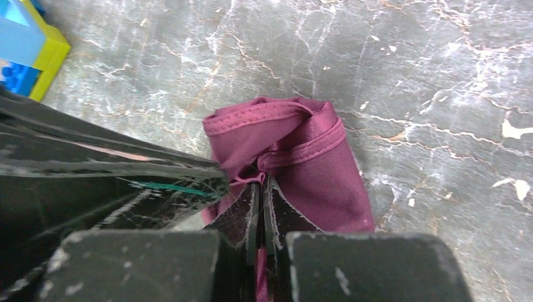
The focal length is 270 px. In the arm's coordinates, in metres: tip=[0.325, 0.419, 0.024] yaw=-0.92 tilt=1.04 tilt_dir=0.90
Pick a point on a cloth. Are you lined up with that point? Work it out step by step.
Cloth: pixel (278, 136)
Where the gripper would land if lowered straight down: (262, 182)
Error right in the image: about 0.018 m
Error up in the image: about 0.020 m
Image right, in the arm's axes = (cos(yaw), sin(yaw)) = (cos(-0.92), sin(-0.92)) = (0.606, -0.796)
Image up, in the arm's axes = (-sin(yaw), cos(yaw)) = (0.796, 0.606)
Move = error right * image right + error up * image up = 0.018 * (0.606, -0.796) + 0.020 * (0.796, 0.606) = (0.027, -0.002) m
Goal = tip + move = (0.325, 0.419) + (0.027, -0.002) = (0.352, 0.417) m
Distance to move = sqrt(0.027^2 + (-0.002)^2) = 0.027 m
Lined up (within 0.02 m)? 0.027 >= 0.02, so no
